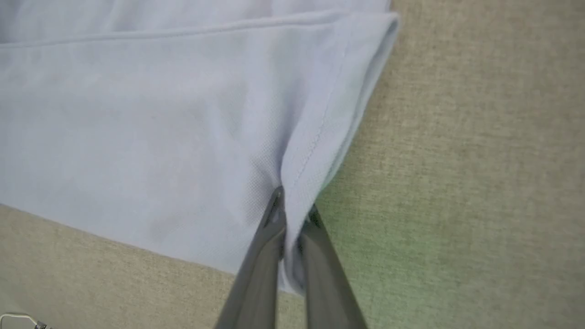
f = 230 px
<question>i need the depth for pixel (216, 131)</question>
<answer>Roughly 4.5 inches.</answer>
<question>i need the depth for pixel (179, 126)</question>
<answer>Roughly 4.7 inches.</answer>
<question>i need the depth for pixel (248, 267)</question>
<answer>Roughly 2.5 inches.</answer>
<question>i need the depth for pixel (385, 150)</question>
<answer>Roughly 3.9 inches.</answer>
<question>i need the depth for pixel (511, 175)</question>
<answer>Roughly 3.5 inches.</answer>
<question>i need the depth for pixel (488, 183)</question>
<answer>Roughly 3.5 inches.</answer>
